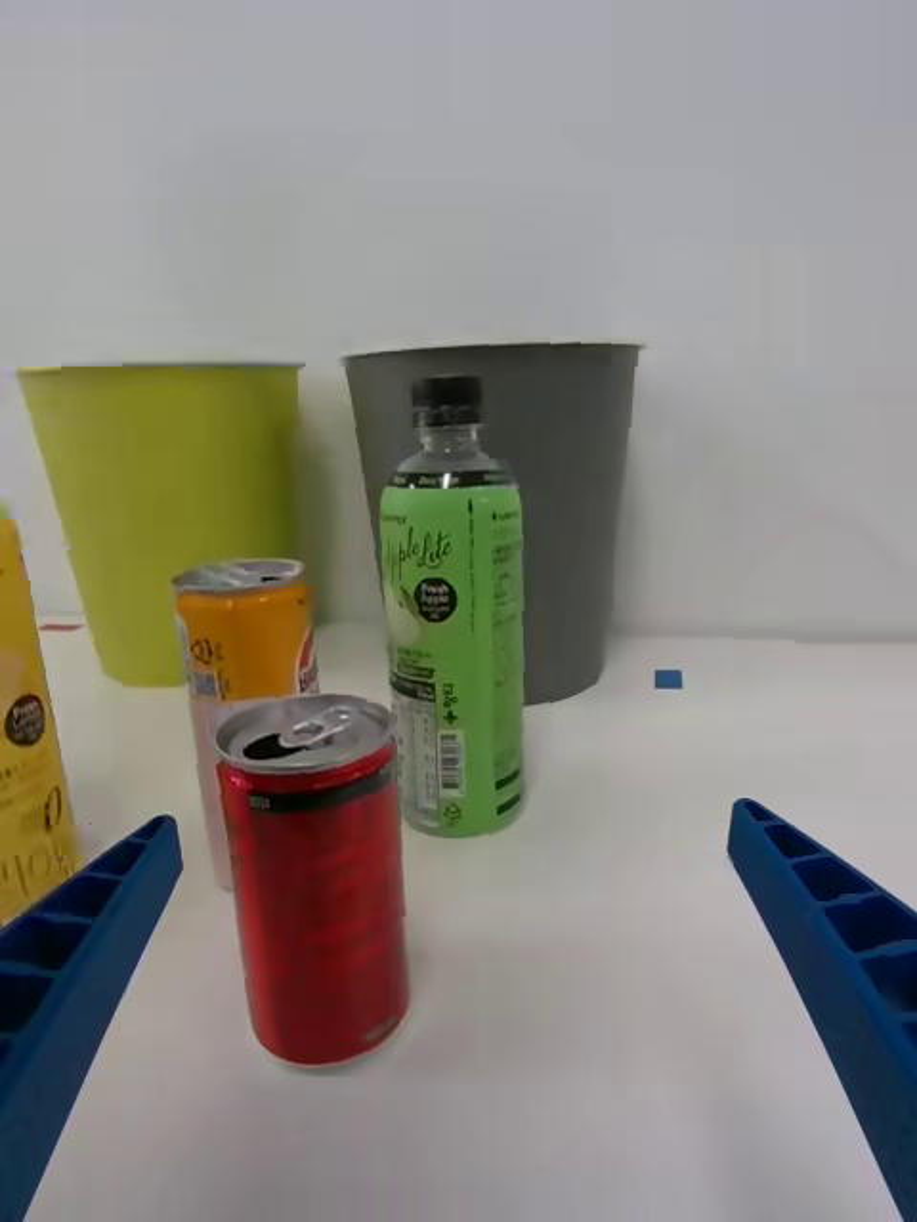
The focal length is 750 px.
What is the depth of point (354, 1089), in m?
0.223
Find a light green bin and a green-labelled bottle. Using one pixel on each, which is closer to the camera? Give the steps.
Light green bin: at (165, 506), depth: about 51.1 cm
Green-labelled bottle: at (451, 619), depth: about 32.0 cm
Comparison: 32.0 < 51.1
Answer: green-labelled bottle
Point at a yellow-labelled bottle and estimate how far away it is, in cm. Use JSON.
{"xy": [29, 758], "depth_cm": 30.0}
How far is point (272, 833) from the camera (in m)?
0.203
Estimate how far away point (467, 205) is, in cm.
57.0
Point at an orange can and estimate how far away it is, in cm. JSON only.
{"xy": [245, 661], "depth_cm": 28.3}
